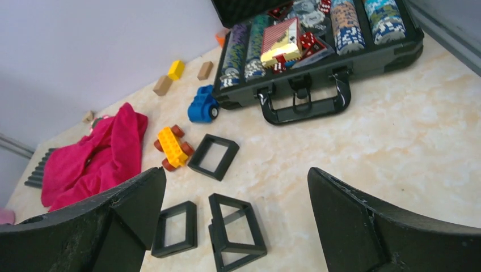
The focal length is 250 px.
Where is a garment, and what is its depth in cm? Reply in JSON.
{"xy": [91, 165], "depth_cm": 55.3}
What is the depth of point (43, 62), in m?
0.640
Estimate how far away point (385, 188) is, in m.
0.288
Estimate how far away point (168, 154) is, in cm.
45.8
